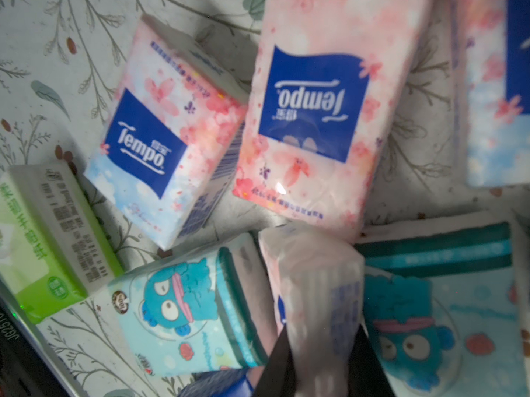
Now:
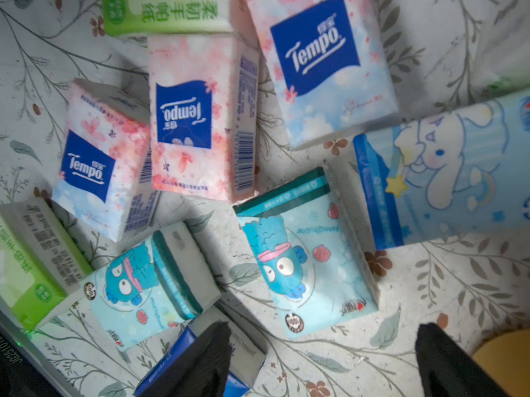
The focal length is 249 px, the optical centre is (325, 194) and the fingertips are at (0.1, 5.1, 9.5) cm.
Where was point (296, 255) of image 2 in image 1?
[439, 337]
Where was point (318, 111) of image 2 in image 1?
out of view
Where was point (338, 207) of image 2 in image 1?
[515, 283]
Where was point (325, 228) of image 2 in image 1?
[497, 314]
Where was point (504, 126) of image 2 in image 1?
out of view
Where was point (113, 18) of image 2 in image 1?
out of view
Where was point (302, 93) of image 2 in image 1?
out of view
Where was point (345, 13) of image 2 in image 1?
out of view
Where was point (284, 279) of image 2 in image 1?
[410, 362]
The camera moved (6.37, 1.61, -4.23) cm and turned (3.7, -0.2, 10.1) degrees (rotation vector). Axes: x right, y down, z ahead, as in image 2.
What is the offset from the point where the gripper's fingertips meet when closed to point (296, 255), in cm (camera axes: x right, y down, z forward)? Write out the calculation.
Same point in image 1: (439, 337)
Lens distortion: small
Without the rotation = (439, 337) rotated by (-3.7, 0.2, -10.1) degrees = (470, 336)
Parallax in x = 470 - 296 = 174 px
Pixels from centre = 470 - 325 = 145 px
Depth = (focal length * move right - pixels from centre * move ahead) / parallax = (249 * 6.37 - 145 * (-4.23)) / 174 = (1586.13 - (-613.35)) / 174 = 2199.48 / 174 = 12.6 cm
Right of the camera ≈ -1.5 cm
Down from the camera ≈ 2.9 cm
Offset = (right, down, depth) - fingertips = (-1.5, 2.9, 12.6) - (0.1, 5.1, 9.5) = (-1.6, -2.2, 3.1) cm
If I closed now, would that point be between the fingertips? no
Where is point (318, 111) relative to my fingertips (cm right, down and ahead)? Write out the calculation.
Same point in image 1: out of view, so can't triangulate
Estimated depth ≈ 11.4 cm
Right of the camera ≈ -0.3 cm
Down from the camera ≈ -3.5 cm
Offset = (right, down, depth) - fingertips = (-0.3, -3.5, 11.4) - (0.1, 5.1, 9.5) = (-0.4, -8.6, 1.9) cm
If I closed now, would that point be between the fingertips? no
